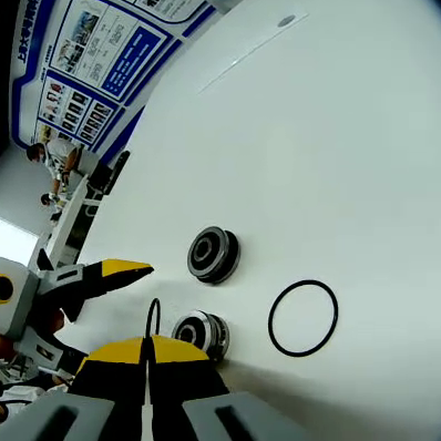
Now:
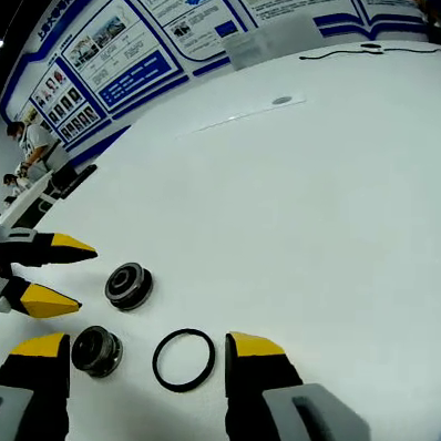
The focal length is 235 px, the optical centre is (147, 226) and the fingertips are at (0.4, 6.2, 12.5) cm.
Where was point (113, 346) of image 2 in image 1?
[217, 328]
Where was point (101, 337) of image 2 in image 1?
[201, 322]
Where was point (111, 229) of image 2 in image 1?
[171, 208]
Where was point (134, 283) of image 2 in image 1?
[220, 250]
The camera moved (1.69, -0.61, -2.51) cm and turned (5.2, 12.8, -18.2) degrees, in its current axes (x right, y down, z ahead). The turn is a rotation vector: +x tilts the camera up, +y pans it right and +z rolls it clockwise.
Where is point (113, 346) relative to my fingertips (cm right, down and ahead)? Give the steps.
Same point in image 1: (217, 328)
Lens distortion: too large to triangulate
Depth ≈ 16.2 cm
Right of the camera ≈ -2.6 cm
Down from the camera ≈ 9.2 cm
From the fingertips = (right, down, depth) - fingertips = (-2.6, 9.2, 16.2) - (0.4, 6.2, 12.5) = (-3.0, 3.0, 3.7) cm
Between the fingers? no
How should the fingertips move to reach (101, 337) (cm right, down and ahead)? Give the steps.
Same point in image 1: (201, 322)
Lens distortion: too large to triangulate
Depth ≈ 16.4 cm
Right of the camera ≈ -3.5 cm
Down from the camera ≈ 8.5 cm
From the fingertips = (right, down, depth) - fingertips = (-3.5, 8.5, 16.4) - (0.4, 6.2, 12.5) = (-3.9, 2.3, 3.9) cm
Between the fingers? no
